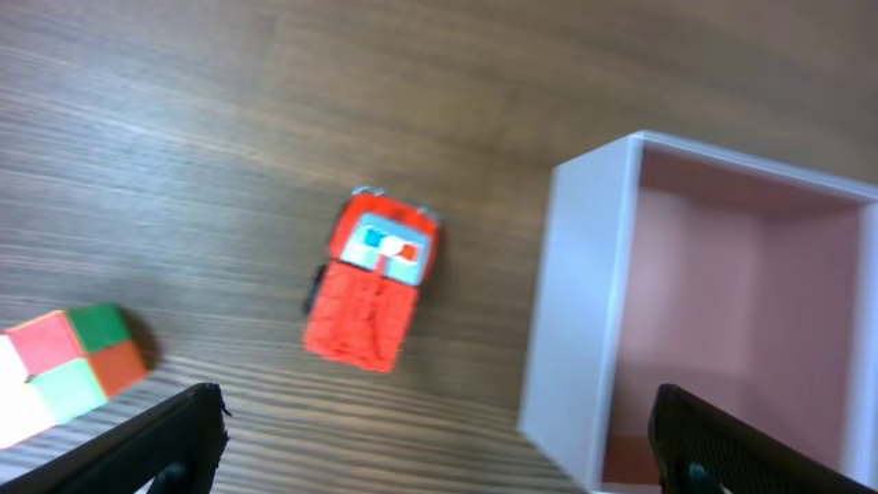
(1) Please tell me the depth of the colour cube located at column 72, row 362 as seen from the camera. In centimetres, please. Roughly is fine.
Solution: Roughly 21 centimetres
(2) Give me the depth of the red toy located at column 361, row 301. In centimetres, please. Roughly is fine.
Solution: Roughly 22 centimetres
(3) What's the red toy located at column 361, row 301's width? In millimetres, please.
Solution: Roughly 48 millimetres
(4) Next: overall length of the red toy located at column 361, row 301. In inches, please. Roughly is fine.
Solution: Roughly 4 inches
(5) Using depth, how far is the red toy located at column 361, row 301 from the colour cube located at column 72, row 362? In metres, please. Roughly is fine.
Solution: Roughly 0.14 metres
